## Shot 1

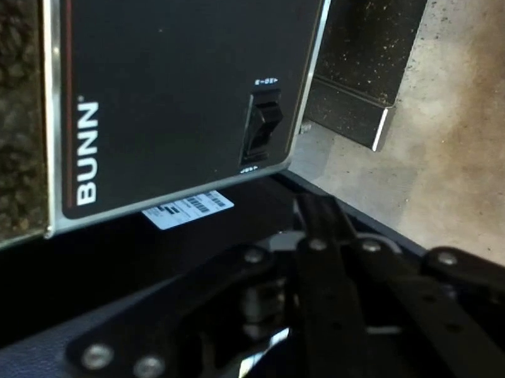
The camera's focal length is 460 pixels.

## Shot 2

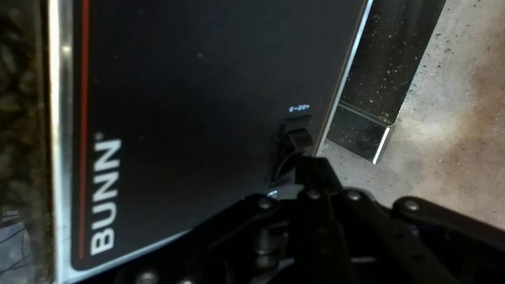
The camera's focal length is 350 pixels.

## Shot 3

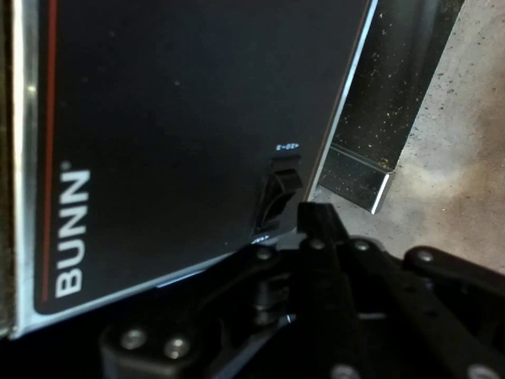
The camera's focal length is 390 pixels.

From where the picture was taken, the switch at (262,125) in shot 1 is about 9.7 in away.
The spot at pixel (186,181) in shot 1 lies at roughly 9.2 in from the camera.
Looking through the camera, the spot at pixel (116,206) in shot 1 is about 8.3 in away.
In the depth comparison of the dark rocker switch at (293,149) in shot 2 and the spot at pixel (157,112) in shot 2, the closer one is the spot at pixel (157,112) in shot 2.
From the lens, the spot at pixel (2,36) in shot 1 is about 5.9 in away.
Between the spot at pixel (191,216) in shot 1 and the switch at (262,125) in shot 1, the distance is 5.9 in.
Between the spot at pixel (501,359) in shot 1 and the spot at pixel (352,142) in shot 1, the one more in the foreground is the spot at pixel (501,359) in shot 1.
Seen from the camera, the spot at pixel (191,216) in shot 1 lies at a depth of 14.7 in.
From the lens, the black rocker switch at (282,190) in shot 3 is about 7.2 in away.
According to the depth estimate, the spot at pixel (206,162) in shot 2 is 5.8 in from the camera.
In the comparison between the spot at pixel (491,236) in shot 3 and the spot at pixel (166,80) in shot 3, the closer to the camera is the spot at pixel (166,80) in shot 3.
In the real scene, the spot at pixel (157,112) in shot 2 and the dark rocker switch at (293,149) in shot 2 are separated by 3.2 in, point to point.
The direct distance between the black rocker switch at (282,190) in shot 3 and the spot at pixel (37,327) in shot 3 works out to 4.4 in.
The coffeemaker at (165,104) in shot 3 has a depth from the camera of 4.9 in.
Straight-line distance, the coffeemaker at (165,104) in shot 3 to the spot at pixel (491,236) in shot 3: 9.8 in.
